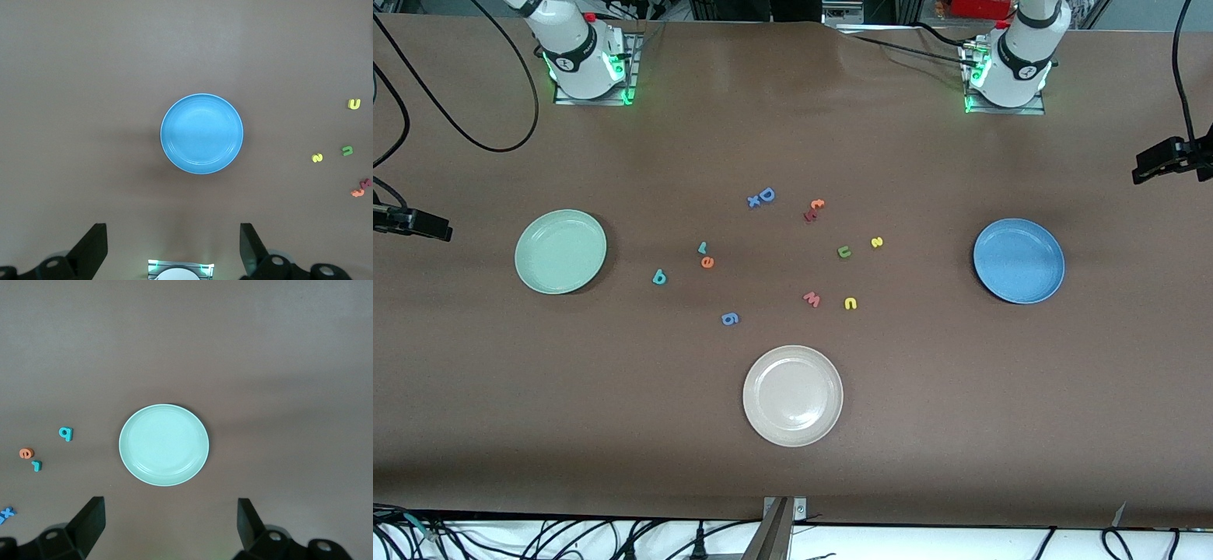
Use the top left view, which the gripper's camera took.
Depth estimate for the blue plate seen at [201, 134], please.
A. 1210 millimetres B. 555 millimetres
B
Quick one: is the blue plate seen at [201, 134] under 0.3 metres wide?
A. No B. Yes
B
